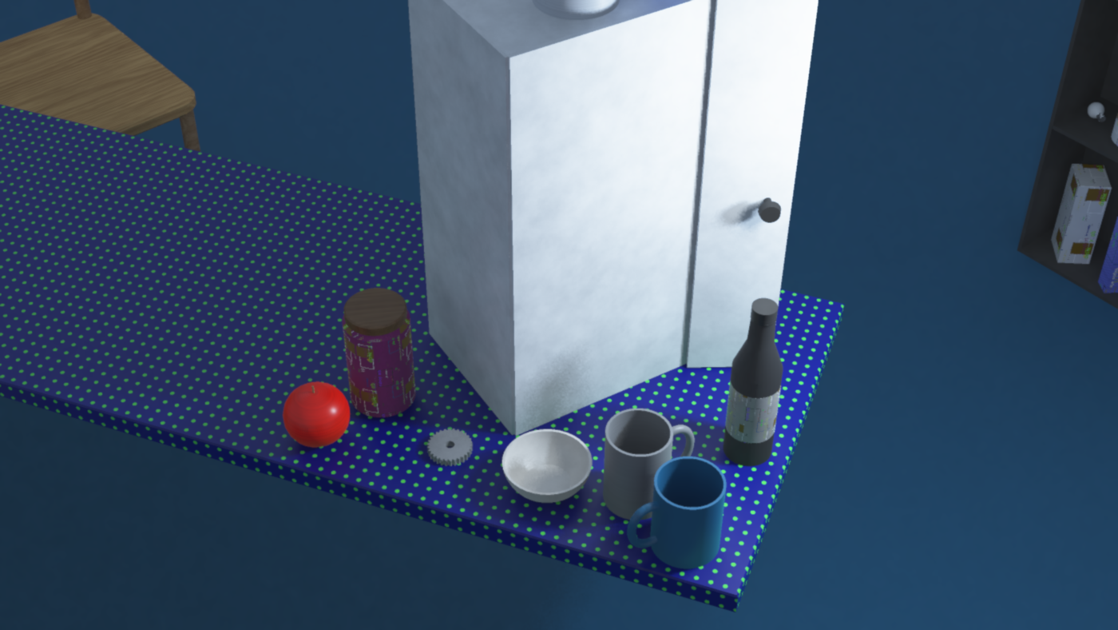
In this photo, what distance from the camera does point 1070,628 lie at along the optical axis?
2553 millimetres

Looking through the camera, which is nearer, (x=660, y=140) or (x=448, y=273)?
(x=660, y=140)

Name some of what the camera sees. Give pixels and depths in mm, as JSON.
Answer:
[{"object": "bowl", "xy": [547, 464], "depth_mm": 1895}, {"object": "gear", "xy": [449, 453], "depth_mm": 1901}]

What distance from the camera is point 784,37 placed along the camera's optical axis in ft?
5.610

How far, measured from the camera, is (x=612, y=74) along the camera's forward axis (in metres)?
1.672

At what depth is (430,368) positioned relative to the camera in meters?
2.029

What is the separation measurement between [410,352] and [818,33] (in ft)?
7.653

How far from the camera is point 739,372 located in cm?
181.7

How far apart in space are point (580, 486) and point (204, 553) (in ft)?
3.485

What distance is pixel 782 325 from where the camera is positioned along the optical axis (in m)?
2.098

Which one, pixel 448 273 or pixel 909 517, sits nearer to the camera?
pixel 448 273

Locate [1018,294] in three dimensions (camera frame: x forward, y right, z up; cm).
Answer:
(319.2, 93.9, 4.2)

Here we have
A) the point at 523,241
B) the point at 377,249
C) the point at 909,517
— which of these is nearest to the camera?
the point at 523,241

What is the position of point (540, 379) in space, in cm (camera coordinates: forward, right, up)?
(190.0, -2.3, -7.8)

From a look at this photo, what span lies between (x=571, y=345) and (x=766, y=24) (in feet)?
1.494

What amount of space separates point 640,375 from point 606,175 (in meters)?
0.343

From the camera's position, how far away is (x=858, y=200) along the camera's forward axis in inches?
135.06

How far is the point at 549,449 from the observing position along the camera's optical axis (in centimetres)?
189.8
